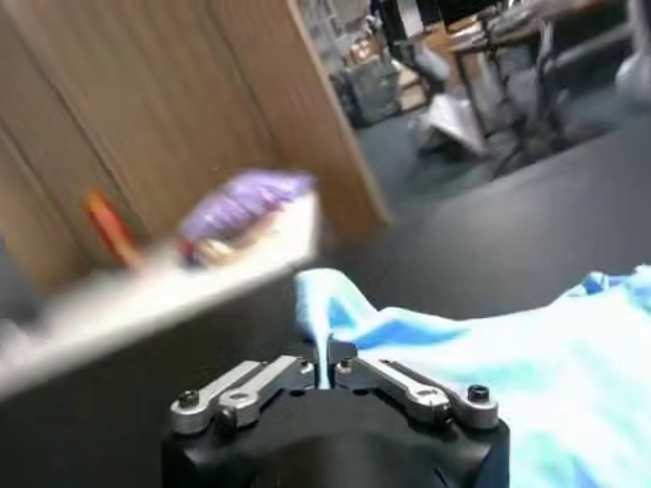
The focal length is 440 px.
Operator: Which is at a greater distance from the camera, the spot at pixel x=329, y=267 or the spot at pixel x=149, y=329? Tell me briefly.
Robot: The more distant is the spot at pixel x=149, y=329.
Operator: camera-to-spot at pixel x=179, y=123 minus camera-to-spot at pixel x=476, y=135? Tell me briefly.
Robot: Approximately -1.8 m.
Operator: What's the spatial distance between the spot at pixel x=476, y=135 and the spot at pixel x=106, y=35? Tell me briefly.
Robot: That's roughly 2.6 m.
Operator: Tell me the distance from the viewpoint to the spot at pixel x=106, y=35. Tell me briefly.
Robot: Estimated at 1.2 m.
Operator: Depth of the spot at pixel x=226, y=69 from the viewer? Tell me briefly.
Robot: Depth: 1.3 m.
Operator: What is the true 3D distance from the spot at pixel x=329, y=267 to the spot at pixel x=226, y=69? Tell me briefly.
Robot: Straight line: 1.0 m.
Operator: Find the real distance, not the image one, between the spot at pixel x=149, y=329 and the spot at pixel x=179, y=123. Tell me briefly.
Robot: Just about 0.8 m.
